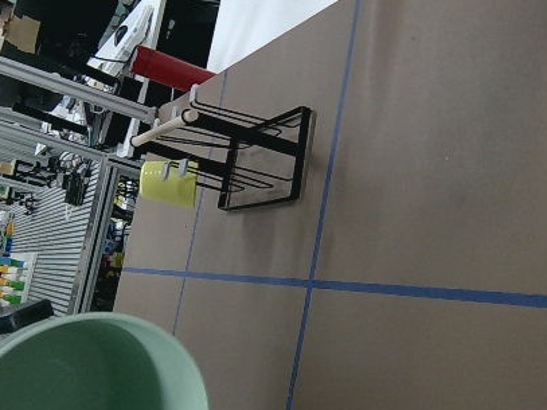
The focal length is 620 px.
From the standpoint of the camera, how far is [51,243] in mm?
2413

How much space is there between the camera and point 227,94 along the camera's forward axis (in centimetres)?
114.8

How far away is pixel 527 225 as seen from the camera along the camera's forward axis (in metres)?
0.524

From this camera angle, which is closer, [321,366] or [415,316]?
[415,316]

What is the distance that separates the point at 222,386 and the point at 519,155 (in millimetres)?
540

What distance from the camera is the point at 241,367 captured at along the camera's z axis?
33.75 inches

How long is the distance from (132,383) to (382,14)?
0.643m

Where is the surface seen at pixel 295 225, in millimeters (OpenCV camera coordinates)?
(28, 27, 834)

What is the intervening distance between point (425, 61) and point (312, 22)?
289 mm

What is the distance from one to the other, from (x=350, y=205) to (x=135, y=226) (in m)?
0.818

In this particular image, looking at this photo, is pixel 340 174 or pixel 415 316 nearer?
pixel 415 316

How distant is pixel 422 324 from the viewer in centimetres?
59.4

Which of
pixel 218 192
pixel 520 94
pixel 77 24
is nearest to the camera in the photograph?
pixel 520 94

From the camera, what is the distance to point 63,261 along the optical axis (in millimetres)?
2173

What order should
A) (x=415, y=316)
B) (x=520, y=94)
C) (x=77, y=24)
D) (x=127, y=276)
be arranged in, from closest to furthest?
(x=520, y=94), (x=415, y=316), (x=127, y=276), (x=77, y=24)

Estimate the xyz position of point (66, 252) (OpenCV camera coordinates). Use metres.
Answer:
(-0.741, 0.168, 2.164)

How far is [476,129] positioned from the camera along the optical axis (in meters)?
0.600

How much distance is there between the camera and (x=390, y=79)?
2.408ft

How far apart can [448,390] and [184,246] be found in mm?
683

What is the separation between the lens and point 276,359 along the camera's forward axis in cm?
78.9

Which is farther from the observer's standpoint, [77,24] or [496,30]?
[77,24]

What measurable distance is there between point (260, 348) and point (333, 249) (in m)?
0.187

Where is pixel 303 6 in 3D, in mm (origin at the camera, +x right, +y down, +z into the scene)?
(55, -380, 1208)
